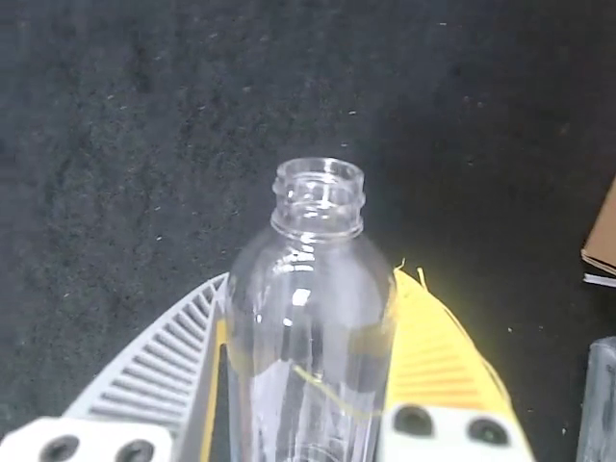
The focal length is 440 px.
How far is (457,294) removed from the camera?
0.183m

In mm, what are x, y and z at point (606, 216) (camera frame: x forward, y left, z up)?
(171, -121, 4)

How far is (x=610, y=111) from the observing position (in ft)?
0.545

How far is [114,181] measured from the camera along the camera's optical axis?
174 mm

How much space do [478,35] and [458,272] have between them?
0.300 ft

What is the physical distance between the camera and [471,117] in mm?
168

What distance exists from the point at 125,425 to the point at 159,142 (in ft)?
0.391

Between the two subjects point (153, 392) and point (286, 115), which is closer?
point (153, 392)

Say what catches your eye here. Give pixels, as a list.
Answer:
- uncapped bottle (319, 197)

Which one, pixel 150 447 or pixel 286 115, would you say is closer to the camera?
pixel 150 447

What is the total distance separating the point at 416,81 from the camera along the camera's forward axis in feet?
0.543

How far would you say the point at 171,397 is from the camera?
0.278ft

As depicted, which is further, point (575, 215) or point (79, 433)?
point (575, 215)

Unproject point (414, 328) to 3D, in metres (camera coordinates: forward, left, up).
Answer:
(0.107, -0.029, -0.025)

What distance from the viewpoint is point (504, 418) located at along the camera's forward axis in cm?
7.9

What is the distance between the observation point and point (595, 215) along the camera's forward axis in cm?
17.4
